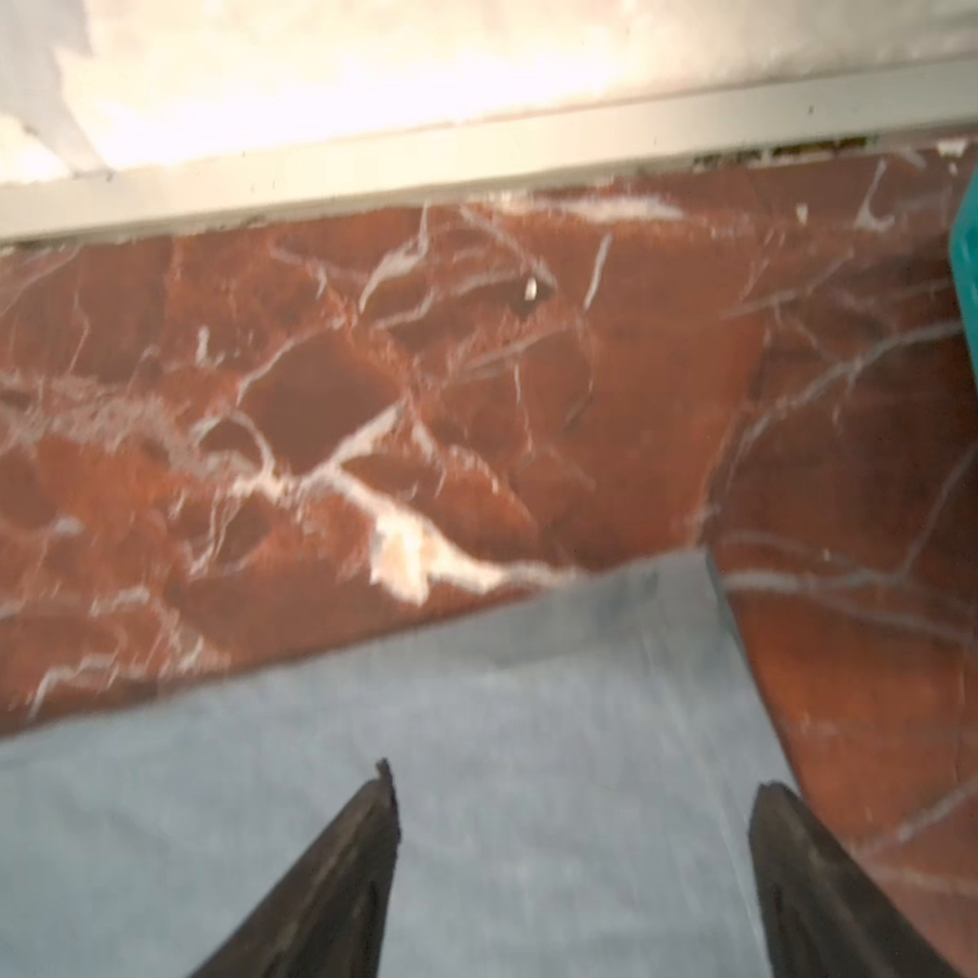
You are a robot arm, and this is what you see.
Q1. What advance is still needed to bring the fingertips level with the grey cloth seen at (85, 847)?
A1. The remaining forward travel before the fingers are even with the grey cloth seen at (85, 847) is 3.4 centimetres.

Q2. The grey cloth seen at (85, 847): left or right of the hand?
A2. In the photo, the grey cloth seen at (85, 847) is found to the left of the gripper.

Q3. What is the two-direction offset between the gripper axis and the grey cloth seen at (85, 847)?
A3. Aligning the claw with the grey cloth seen at (85, 847) in the gripper's own frame takes 13.1 centimetres to the left and 6.2 centimetres down.

